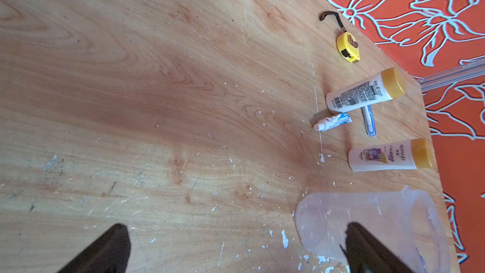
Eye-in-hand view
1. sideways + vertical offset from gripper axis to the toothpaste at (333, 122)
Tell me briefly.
Move 16.7 centimetres to the right and 9.8 centimetres down.
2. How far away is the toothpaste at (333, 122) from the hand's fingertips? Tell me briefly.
The toothpaste at (333, 122) lies roughly 32.8 centimetres from the fingertips.
